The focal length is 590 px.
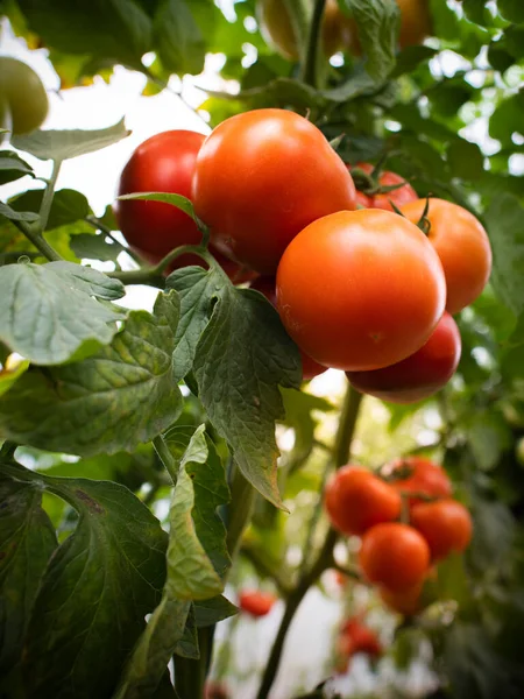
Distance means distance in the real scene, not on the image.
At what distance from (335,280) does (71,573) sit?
190mm

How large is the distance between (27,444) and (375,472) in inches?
27.1

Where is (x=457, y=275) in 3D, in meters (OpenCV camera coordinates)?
(0.13, -0.05, 0.38)

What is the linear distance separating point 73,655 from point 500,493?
1.09 m

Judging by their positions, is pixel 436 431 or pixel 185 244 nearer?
pixel 185 244

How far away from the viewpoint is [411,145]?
0.56 m

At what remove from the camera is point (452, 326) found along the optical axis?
389 millimetres

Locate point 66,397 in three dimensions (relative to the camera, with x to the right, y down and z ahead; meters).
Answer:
(-0.08, 0.02, 0.23)

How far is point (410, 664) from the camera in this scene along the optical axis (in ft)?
4.37

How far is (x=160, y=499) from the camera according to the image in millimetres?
890

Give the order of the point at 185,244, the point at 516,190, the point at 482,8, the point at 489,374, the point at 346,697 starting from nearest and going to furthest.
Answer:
the point at 185,244, the point at 482,8, the point at 516,190, the point at 489,374, the point at 346,697

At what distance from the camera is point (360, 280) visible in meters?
0.30

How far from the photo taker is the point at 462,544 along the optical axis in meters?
0.79

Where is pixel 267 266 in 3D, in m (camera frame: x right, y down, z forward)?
(0.00, -0.05, 0.36)

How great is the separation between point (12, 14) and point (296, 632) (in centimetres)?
207

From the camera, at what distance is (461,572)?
2.69ft

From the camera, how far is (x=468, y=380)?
95 cm

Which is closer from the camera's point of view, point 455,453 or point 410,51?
point 410,51

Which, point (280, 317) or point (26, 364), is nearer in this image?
point (280, 317)

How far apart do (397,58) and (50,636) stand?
517mm

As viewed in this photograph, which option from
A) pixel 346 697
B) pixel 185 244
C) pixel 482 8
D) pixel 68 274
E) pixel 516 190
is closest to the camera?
pixel 68 274

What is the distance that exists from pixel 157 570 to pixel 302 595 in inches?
20.7

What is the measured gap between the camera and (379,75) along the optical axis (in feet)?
1.45
